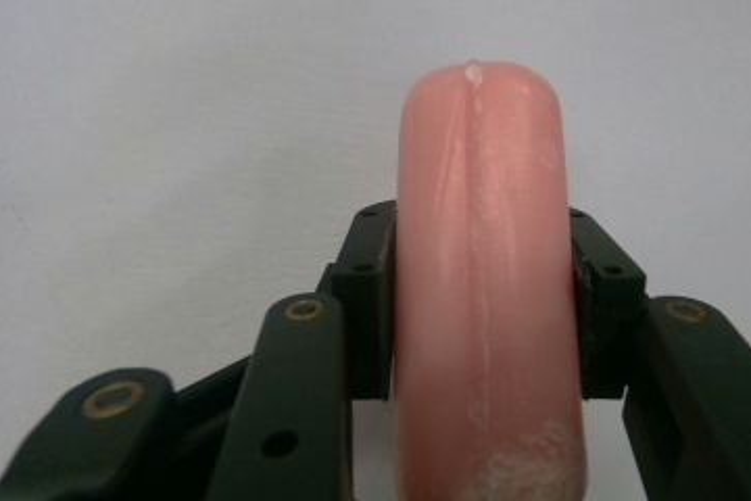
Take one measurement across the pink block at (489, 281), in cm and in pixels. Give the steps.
Physical size ≈ 3.3 cm
Opposite edges: (396, 284), (571, 280)
Apparent size = √((571 − 396)² + (284 − 280)²) = 175 px
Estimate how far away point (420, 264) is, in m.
0.082
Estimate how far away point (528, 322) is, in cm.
7.7
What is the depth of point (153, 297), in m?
0.113
